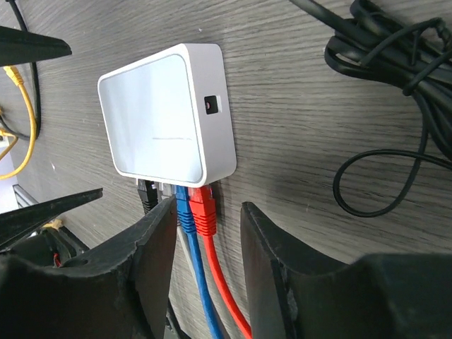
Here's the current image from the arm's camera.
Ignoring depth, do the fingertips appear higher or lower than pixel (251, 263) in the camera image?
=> higher
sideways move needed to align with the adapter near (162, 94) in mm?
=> left 22
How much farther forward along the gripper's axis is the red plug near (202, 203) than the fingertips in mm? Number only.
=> 11
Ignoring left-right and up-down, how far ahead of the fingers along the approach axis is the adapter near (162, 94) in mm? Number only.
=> 46
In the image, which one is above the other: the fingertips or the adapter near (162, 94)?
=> the adapter near (162, 94)
